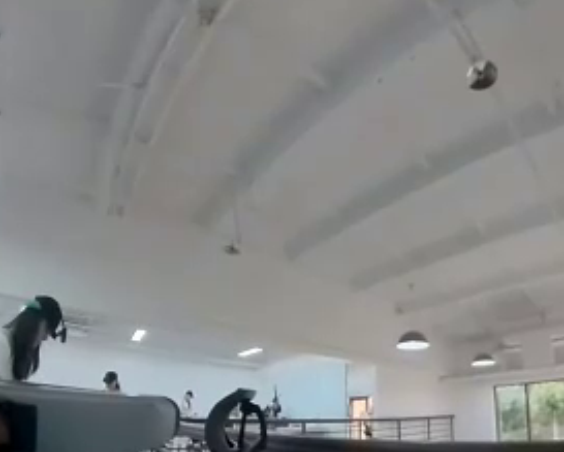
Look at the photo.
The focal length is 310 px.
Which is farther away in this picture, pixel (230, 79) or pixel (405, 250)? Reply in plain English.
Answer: Probably pixel (405, 250).
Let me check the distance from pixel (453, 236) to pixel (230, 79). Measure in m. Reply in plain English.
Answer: ~3.74 m
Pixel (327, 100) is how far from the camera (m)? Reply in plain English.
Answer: Looks like 3.00 m.
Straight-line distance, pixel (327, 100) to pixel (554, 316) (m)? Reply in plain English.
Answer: About 6.03 m apart.
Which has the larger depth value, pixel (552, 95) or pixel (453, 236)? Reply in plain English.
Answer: I'd go with pixel (453, 236).
